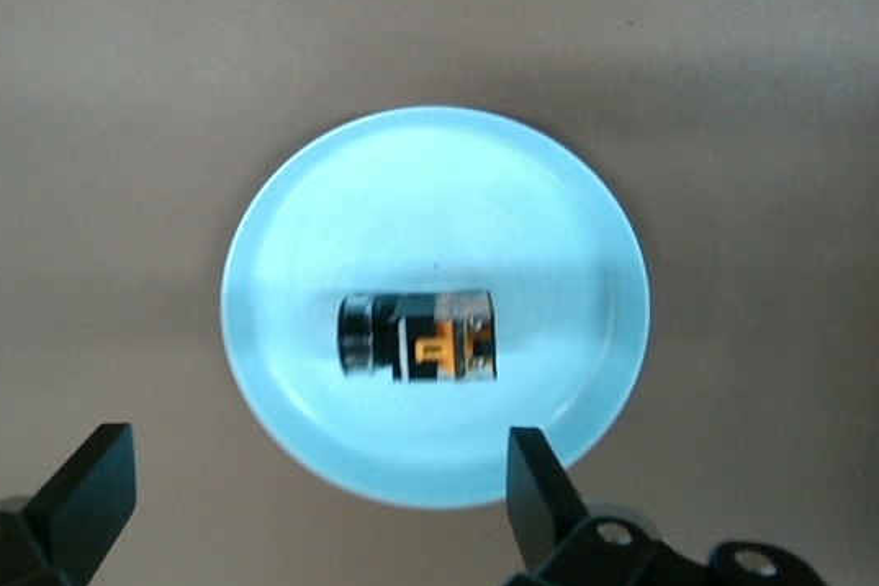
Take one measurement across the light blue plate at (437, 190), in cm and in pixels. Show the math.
Real size ≈ 18.7 cm
Edge pixels: (246, 400), (622, 212)
Size in pixels = √((622 − 246)² + (400 − 212)²) = 420 px
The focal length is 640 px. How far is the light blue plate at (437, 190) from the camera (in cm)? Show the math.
Distance from the camera = focal length × real size / size in pixels = 640 × 18.7 / 420 = 28.5 cm
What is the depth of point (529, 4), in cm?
26.2
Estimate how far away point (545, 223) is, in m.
0.274
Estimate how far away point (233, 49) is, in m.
0.277
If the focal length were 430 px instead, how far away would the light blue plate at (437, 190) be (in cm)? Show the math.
Distance from the camera = focal length × real size / size in pixels = 430 × 18.7 / 420 = 19.1 cm
